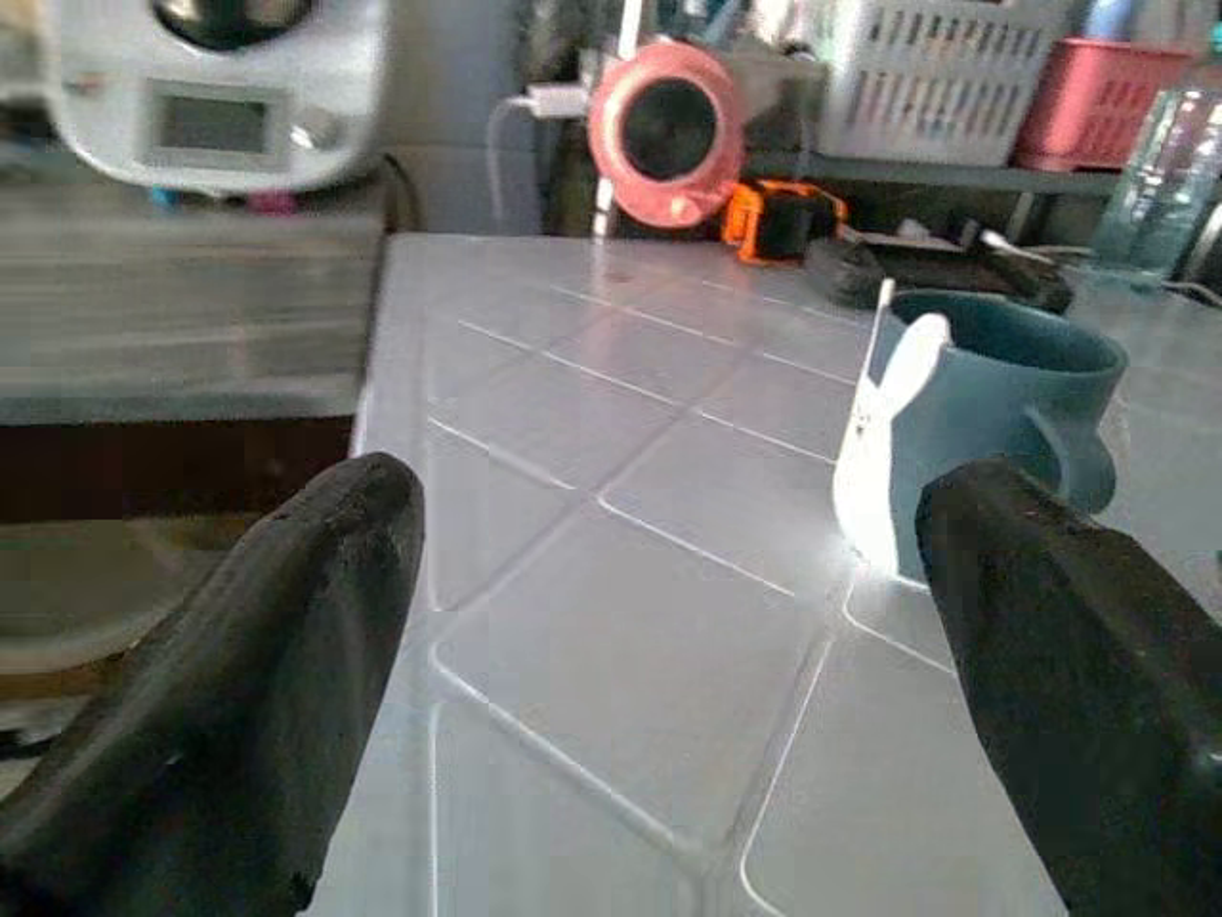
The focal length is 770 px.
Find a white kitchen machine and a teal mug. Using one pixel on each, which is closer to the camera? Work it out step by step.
White kitchen machine: pixel (214, 96), depth ≈ 69.1 cm
Teal mug: pixel (969, 377), depth ≈ 23.4 cm
Comparison: 23.4 < 69.1
Closer to the camera: teal mug
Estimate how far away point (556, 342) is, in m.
0.480
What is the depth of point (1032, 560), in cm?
7.6
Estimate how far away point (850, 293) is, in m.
0.580
